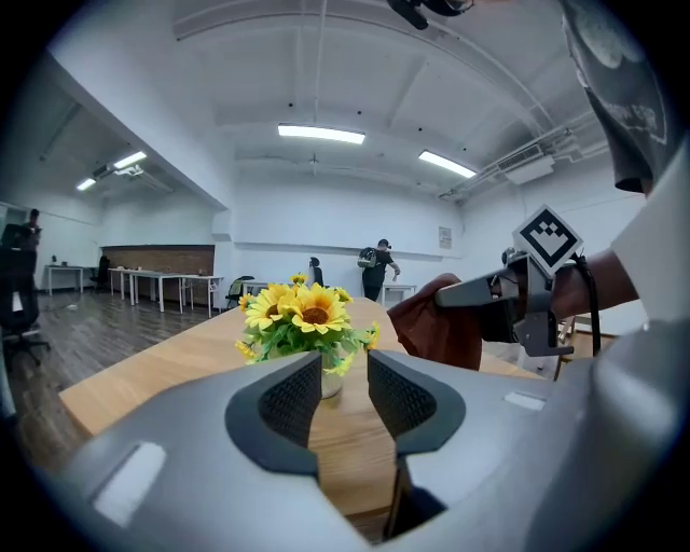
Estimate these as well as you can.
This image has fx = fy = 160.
Relative to the camera, point (432,215) sits at a depth of 3.8 m.
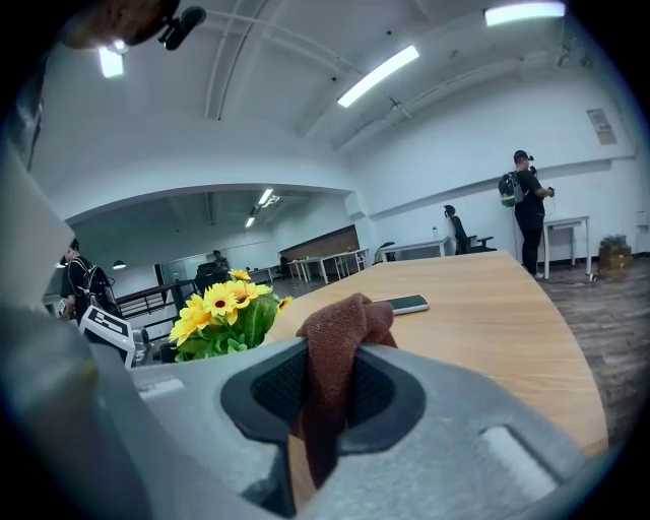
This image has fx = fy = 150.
Relative to the camera, point (356,257) sits at a depth of 3.4 m.
